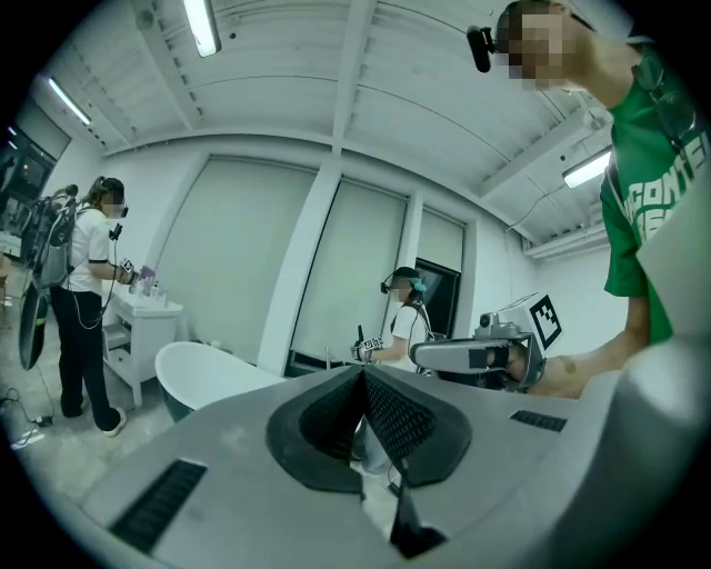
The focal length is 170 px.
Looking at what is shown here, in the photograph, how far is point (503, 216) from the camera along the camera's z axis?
163.4 cm

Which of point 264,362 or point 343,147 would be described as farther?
point 343,147

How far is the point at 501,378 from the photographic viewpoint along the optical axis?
5.60 inches

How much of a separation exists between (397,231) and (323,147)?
47.82 inches

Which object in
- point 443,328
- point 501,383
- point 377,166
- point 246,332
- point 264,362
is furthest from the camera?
point 443,328

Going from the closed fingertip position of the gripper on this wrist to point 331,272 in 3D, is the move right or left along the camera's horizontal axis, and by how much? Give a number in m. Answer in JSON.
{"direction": "left", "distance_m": 0.257}

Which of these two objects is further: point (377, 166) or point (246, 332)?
point (377, 166)

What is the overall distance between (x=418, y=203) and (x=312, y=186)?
1.08m

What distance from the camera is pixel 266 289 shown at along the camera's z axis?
142.3cm

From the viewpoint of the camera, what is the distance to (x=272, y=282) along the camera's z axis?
1.44 metres

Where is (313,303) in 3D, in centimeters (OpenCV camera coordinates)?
(-40.3, 18.3, 148.7)

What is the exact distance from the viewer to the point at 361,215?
5.510 feet

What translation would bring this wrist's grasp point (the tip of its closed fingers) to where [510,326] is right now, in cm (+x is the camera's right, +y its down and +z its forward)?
(17.3, -0.3, 4.7)

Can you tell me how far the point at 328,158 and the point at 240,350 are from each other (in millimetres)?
2077

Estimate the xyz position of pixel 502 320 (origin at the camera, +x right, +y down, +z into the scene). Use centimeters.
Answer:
(19.2, 4.9, 18.1)

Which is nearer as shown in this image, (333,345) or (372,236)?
(333,345)

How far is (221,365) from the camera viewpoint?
0.97 meters

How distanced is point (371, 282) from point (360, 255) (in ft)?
0.96

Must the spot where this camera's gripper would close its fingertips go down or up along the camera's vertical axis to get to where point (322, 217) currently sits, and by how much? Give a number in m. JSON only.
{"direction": "up", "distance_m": 0.652}

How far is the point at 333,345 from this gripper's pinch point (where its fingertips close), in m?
1.47

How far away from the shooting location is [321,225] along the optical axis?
146.1 centimetres

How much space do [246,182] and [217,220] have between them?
1.728 feet

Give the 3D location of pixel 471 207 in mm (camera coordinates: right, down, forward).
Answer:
(1376, -933, 1718)

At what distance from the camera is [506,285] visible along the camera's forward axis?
169.6 cm

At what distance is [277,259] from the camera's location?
4.845 feet

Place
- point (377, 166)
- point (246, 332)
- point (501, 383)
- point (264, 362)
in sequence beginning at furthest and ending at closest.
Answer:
point (377, 166) → point (246, 332) → point (264, 362) → point (501, 383)

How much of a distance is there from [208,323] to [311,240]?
1.28m
